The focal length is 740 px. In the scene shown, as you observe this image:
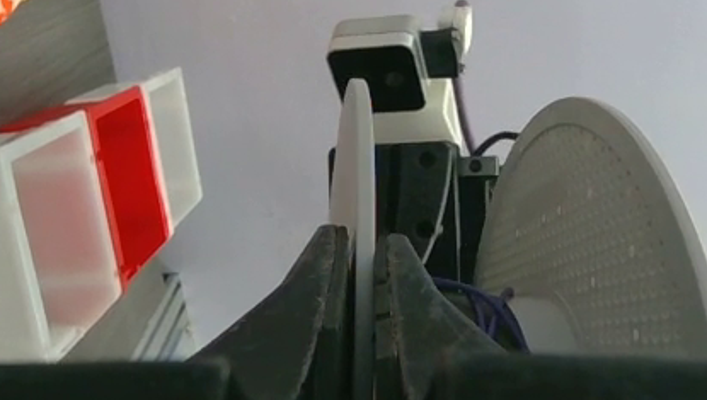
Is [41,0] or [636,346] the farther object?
[41,0]

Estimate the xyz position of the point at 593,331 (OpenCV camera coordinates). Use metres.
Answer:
(0.061, 0.033, 0.186)

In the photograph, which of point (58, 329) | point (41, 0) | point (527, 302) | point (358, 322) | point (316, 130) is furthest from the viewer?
point (316, 130)

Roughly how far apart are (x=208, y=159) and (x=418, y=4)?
0.300 metres

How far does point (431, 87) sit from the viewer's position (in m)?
0.343

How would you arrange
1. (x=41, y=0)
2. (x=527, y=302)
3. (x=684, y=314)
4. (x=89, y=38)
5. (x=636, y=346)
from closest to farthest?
1. (x=684, y=314)
2. (x=636, y=346)
3. (x=527, y=302)
4. (x=41, y=0)
5. (x=89, y=38)

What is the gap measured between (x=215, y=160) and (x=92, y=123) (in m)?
0.337

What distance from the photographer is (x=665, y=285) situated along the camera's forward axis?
0.493 ft

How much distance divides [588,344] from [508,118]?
0.664 meters

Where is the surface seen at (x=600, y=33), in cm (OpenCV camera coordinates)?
(27.1, -18.3, 78.8)

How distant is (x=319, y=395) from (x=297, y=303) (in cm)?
3.4

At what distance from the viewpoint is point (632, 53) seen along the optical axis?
79.5 cm

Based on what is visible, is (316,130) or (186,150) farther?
(316,130)

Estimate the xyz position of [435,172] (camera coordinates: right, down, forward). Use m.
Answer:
(0.036, -0.012, 0.318)

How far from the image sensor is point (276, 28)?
0.799m

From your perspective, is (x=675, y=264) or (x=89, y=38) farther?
(x=89, y=38)

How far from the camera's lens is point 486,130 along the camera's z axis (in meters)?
0.837

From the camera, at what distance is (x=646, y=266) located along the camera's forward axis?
0.159 m

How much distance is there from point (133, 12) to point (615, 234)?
72.3cm

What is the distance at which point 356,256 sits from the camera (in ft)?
0.410

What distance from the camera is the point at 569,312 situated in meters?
0.201

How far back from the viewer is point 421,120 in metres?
0.341

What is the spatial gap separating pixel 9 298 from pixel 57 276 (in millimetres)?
113
